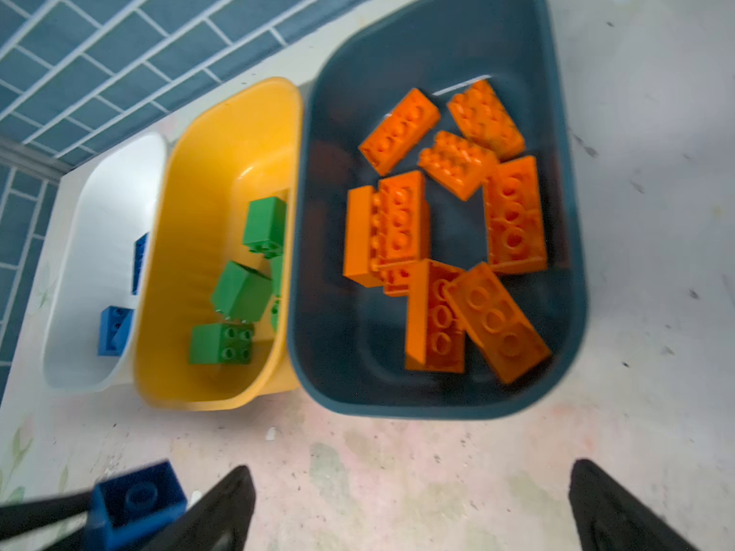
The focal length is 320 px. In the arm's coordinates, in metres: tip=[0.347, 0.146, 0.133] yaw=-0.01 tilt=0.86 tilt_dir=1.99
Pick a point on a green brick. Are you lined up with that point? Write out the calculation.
Green brick: at (240, 298)
Going straight down, the gripper lands at: (490, 436)
Error right in the picture ≈ -0.196 m
Error up in the picture ≈ 0.098 m
Picture right, in the arm's axes = (cos(yaw), sin(yaw)) = (cos(-0.01), sin(-0.01)) = (1.000, -0.010)
Picture up, in the arm's axes = (-sin(yaw), cos(yaw)) = (0.010, 1.000)
Move = error right × picture right + error up × picture up = -0.196 × (1.000, -0.010) + 0.098 × (0.010, 1.000) = (-0.195, 0.100) m
Target = tip + move = (0.347, 0.146) + (-0.195, 0.100) = (0.152, 0.246) m
Length of the move = √((-0.195)² + 0.100²) = 0.219 m
Lined up (within 0.02 m)? 0.219 ≥ 0.02, so no
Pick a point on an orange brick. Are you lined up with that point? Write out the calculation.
Orange brick: at (411, 119)
Going straight down, the gripper lands at: (490, 436)
Error right in the picture ≈ -0.040 m
Error up in the picture ≈ 0.223 m
Picture right, in the arm's axes = (cos(yaw), sin(yaw)) = (cos(-0.01), sin(-0.01)) = (1.000, -0.010)
Picture up, in the arm's axes = (-sin(yaw), cos(yaw)) = (0.010, 1.000)
Move = error right × picture right + error up × picture up = -0.040 × (1.000, -0.010) + 0.223 × (0.010, 1.000) = (-0.038, 0.223) m
Target = tip + move = (0.347, 0.146) + (-0.038, 0.223) = (0.309, 0.369) m
Length of the move = √((-0.038)² + 0.223²) = 0.226 m
Lined up (within 0.02 m)? 0.226 ≥ 0.02, so no
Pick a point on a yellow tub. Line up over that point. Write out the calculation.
Yellow tub: at (233, 163)
Going straight down, the gripper lands at: (490, 436)
Error right in the picture ≈ -0.238 m
Error up in the picture ≈ 0.242 m
Picture right, in the arm's axes = (cos(yaw), sin(yaw)) = (cos(-0.01), sin(-0.01)) = (1.000, -0.010)
Picture up, in the arm's axes = (-sin(yaw), cos(yaw)) = (0.010, 1.000)
Move = error right × picture right + error up × picture up = -0.238 × (1.000, -0.010) + 0.242 × (0.010, 1.000) = (-0.236, 0.244) m
Target = tip + move = (0.347, 0.146) + (-0.236, 0.244) = (0.111, 0.390) m
Length of the move = √((-0.236)² + 0.244²) = 0.339 m
Lined up before the move (within 0.02 m)? 0.339 ≥ 0.02, so no
